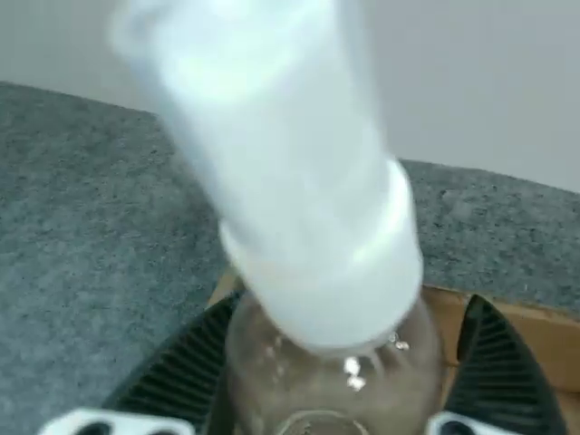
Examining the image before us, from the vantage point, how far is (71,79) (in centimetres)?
30.6

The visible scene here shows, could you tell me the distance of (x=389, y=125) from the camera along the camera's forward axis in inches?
9.31

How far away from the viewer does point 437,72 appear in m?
0.206

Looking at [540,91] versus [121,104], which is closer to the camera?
[540,91]

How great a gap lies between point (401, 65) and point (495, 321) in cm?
15.0

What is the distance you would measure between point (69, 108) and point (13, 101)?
0.051m

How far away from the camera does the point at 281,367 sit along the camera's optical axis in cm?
8.4

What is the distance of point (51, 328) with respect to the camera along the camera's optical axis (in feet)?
0.579

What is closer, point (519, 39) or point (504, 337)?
point (504, 337)

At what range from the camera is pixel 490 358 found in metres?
0.091

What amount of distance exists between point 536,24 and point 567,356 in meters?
0.136

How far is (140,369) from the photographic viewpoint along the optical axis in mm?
85

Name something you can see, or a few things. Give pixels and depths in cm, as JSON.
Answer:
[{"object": "capped bottle", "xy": [317, 390], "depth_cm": 8.1}, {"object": "cardboard box", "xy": [557, 315], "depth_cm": 12.9}]

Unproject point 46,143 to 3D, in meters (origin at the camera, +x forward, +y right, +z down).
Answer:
(0.272, -0.168, -0.049)

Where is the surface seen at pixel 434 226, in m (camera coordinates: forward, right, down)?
(0.208, 0.068, 0.004)

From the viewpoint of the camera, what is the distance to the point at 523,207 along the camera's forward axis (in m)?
0.215

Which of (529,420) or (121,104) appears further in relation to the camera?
(121,104)

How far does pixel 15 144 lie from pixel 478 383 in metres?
0.306
